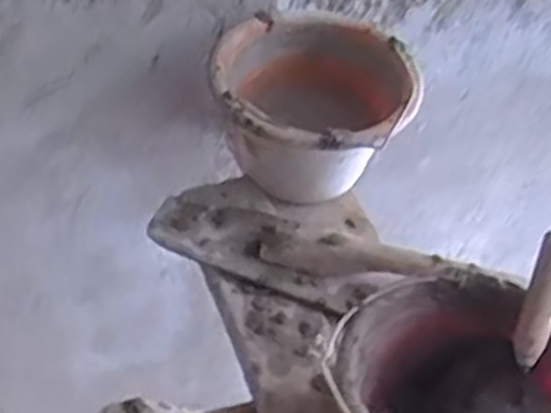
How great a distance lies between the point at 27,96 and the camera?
3.735ft

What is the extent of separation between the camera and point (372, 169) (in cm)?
166.6

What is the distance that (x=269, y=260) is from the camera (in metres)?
1.092

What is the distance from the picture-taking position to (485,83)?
1.565 m

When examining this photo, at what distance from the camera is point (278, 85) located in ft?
3.963

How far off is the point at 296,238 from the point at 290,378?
0.582 feet

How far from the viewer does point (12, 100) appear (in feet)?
3.714

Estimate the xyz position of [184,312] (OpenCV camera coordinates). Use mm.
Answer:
(-167, 193, 1651)

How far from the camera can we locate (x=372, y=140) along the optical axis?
1057mm

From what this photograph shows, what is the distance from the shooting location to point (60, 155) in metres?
1.219

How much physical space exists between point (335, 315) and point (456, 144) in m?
0.736

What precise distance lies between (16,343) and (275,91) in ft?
2.369

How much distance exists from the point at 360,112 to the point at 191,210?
10.31 inches

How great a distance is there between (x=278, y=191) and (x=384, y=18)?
13.65 inches

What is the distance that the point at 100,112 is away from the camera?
1.208 metres

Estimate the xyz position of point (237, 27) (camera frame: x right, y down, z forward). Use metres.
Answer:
(-0.050, -0.235, 1.180)

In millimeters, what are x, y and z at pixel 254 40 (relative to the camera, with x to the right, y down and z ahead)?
(-28, -223, 1206)
